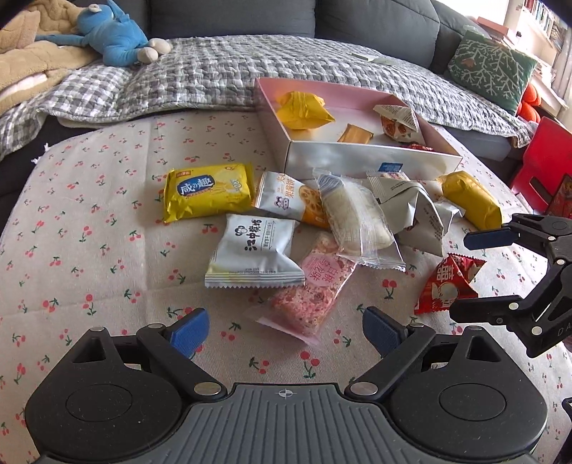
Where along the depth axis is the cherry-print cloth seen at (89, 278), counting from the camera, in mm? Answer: It's 170 mm away.
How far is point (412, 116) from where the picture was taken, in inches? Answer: That's 12.9 in.
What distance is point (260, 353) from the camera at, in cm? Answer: Approximately 16.1 cm.
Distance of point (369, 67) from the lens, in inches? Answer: About 17.2 in from the camera.
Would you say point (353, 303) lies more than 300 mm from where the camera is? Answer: No
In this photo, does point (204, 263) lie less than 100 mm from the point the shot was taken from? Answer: No
